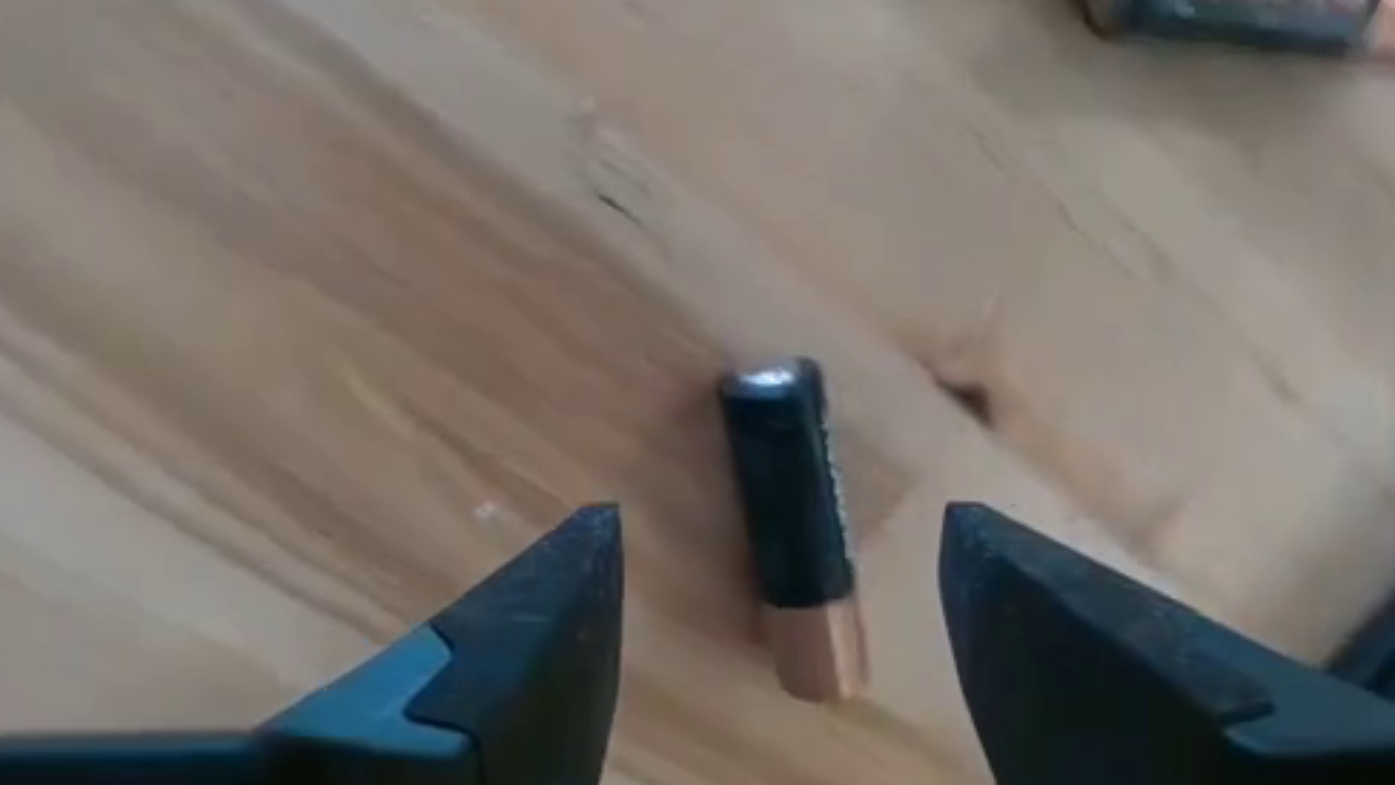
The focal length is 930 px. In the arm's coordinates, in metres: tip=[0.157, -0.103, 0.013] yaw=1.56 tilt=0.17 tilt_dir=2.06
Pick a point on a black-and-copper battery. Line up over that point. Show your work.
Black-and-copper battery: pixel (777, 408)
Going straight down, the gripper lands at: (764, 478)
Error right in the image ≈ 0.002 m
Error up in the image ≈ 0.010 m
Image right, in the arm's axes = (cos(yaw), sin(yaw)) = (cos(1.56), sin(1.56)) = (0.011, 1.000)
Image up, in the arm's axes = (-sin(yaw), cos(yaw)) = (-1.000, 0.011)
Move = error right * image right + error up * image up = 0.002 * (0.011, 1.000) + 0.010 * (-1.000, 0.011) = (-0.010, 0.002) m
New position = tip + move = (0.157, -0.103) + (-0.010, 0.002) = (0.147, -0.101) m
Distance to move = sqrt((-0.010)^2 + 0.002^2) = 0.010 m
Lined up to begin with (within 0.02 m)? 0.010 < 0.02, so yes
